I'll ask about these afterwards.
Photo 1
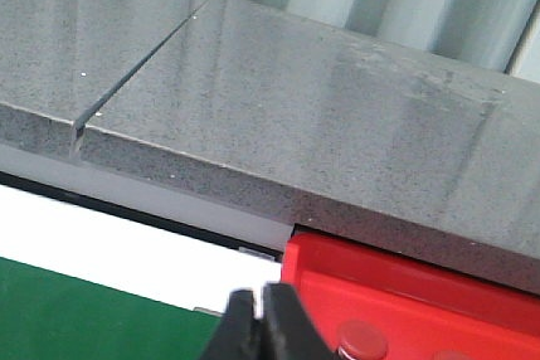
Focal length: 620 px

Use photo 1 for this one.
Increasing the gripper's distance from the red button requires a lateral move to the left.
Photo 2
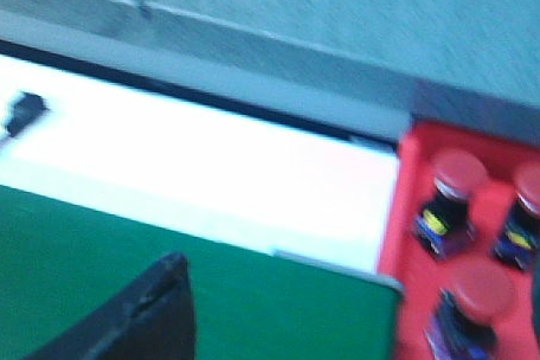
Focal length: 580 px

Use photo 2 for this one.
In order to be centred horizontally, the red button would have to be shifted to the left.
